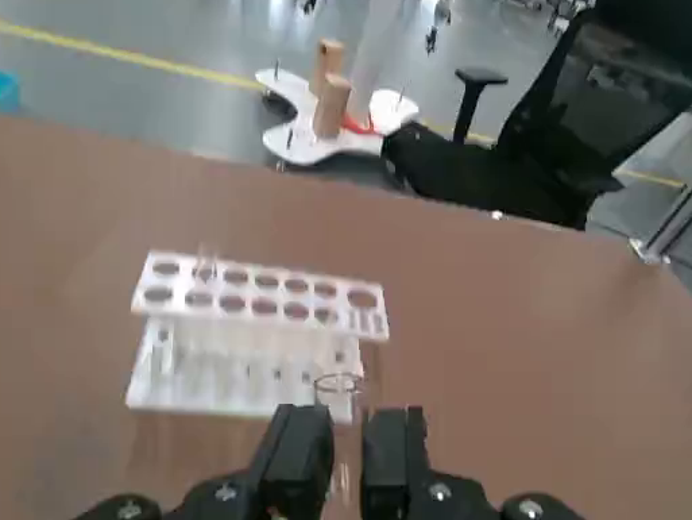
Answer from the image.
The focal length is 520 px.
The camera's distance to pixel x=439, y=101 is greater than its distance to pixel x=677, y=493 by 2.8 metres.
From pixel x=7, y=15 to pixel x=72, y=204 it is 2.6 metres.
Of pixel x=580, y=189 and pixel x=7, y=15, the more remote from the camera is pixel x=7, y=15.
Pixel x=580, y=189 lies at a distance from pixel x=58, y=12 of about 2.8 metres.
Of pixel x=58, y=12 and pixel x=99, y=377, nearest the camera position is pixel x=99, y=377.
Going straight from pixel x=677, y=493 to pixel x=99, y=377 covers 0.6 metres.
The depth of pixel x=72, y=204 is 0.6 metres.
